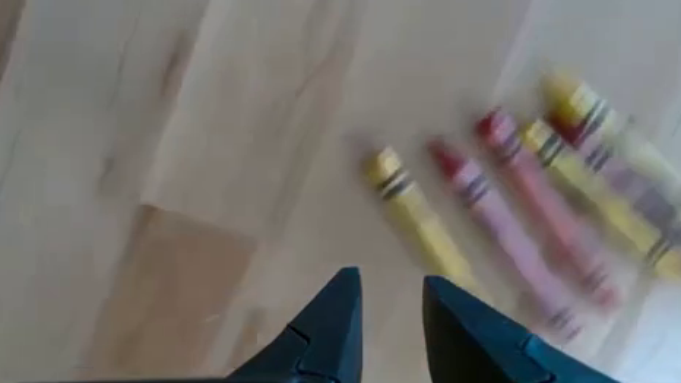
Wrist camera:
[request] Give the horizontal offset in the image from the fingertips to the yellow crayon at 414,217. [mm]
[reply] Right by 8 millimeters.
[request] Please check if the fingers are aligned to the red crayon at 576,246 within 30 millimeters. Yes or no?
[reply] No.
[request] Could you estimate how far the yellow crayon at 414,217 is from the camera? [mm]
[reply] 160 millimeters.
